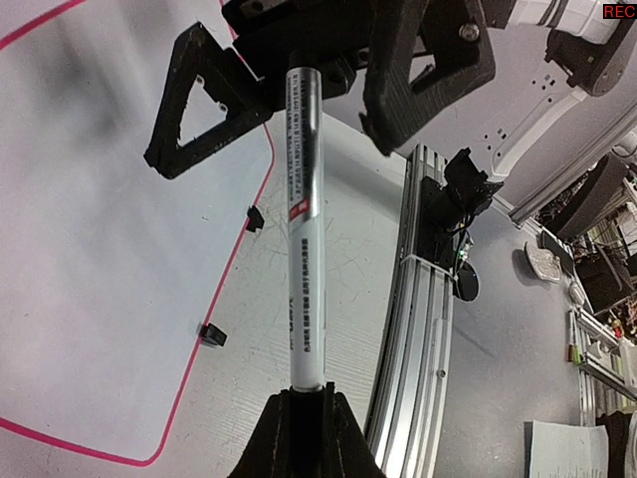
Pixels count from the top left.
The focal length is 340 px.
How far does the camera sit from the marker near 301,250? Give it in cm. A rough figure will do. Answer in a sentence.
Its depth is about 9 centimetres.

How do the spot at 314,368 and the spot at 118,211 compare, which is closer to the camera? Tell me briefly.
Should be the spot at 314,368.

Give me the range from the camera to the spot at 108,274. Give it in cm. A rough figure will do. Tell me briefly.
Looks like 20 centimetres.

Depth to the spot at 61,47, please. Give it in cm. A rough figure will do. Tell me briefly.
Looks like 14 centimetres.

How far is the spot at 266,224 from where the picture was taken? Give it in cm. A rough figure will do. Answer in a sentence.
I'd say 45 centimetres.

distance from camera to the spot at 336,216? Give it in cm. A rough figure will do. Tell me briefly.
Maybe 51 centimetres.

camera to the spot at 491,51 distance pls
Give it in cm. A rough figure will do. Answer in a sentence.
That's 10 centimetres.

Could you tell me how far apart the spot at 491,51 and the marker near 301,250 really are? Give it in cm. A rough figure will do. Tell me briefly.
Roughly 10 centimetres in a straight line.

